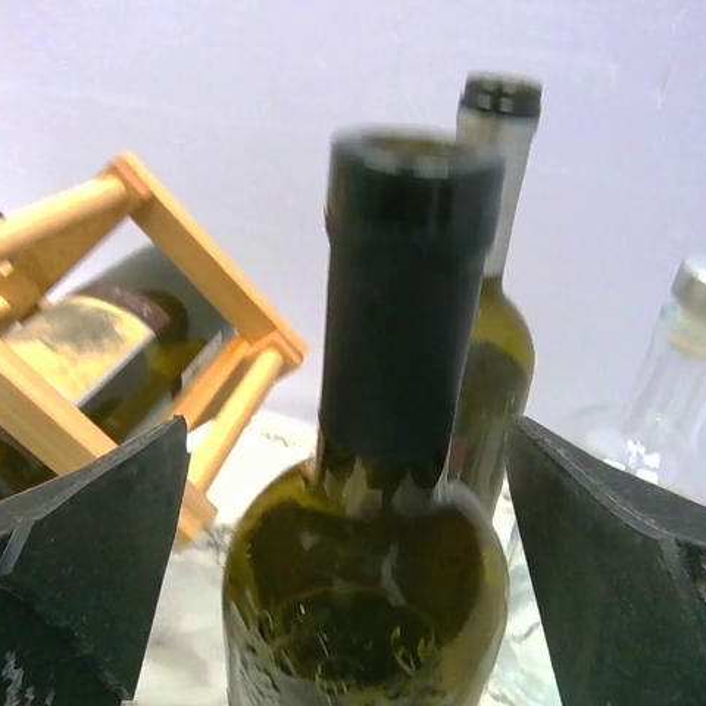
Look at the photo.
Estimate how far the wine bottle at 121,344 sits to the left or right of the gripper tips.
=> 9.6 cm to the left
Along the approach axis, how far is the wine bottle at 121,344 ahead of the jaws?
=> Roughly 7.8 cm
